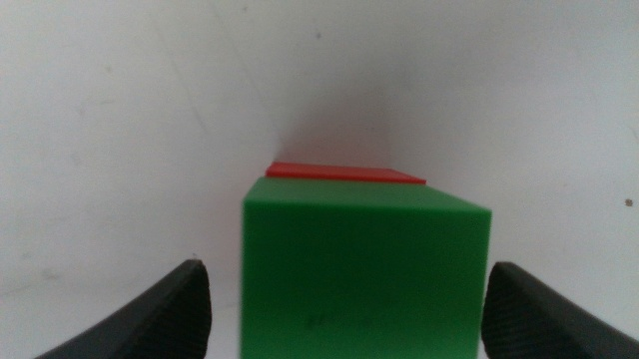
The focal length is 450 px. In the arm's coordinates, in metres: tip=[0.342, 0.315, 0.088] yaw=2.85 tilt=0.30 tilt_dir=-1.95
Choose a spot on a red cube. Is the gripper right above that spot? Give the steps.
Red cube: pixel (343, 174)
Spot straight below the gripper: (344, 298)
Gap right in the picture ≈ 0.003 m
Gap up in the picture ≈ 0.031 m
Picture right, in the arm's axes = (cos(yaw), sin(yaw)) = (cos(2.85), sin(2.85)) = (-0.958, 0.287)
Picture up, in the arm's axes = (-sin(yaw), cos(yaw)) = (-0.287, -0.958)
Move = gap right × picture right + gap up × picture up = 0.003 × (-0.958, 0.287) + 0.031 × (-0.287, -0.958) = (-0.012, -0.029) m
Target = tip + move = (0.342, 0.315) + (-0.012, -0.029) = (0.330, 0.286) m
Distance to move = √((-0.012)² + (-0.029)²) = 0.031 m
Lined up (within 0.02 m)? 0.031 ≥ 0.02, so no
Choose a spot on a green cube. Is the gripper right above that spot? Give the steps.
Green cube: pixel (364, 264)
Spot straight below the gripper: (344, 298)
Gap right in the picture ≈ 0.003 m
Gap up in the picture ≈ 0.014 m
Picture right, in the arm's axes = (cos(yaw), sin(yaw)) = (cos(2.85), sin(2.85)) = (-0.958, 0.287)
Picture up, in the arm's axes = (-sin(yaw), cos(yaw)) = (-0.287, -0.958)
Move = gap right × picture right + gap up × picture up = 0.003 × (-0.958, 0.287) + 0.014 × (-0.287, -0.958) = (-0.007, -0.013) m
Target = tip + move = (0.342, 0.315) + (-0.007, -0.013) = (0.335, 0.302) m
Distance to move = √((-0.007)² + (-0.013)²) = 0.015 m
Lined up (within 0.02 m)? 0.015 < 0.02, so yes
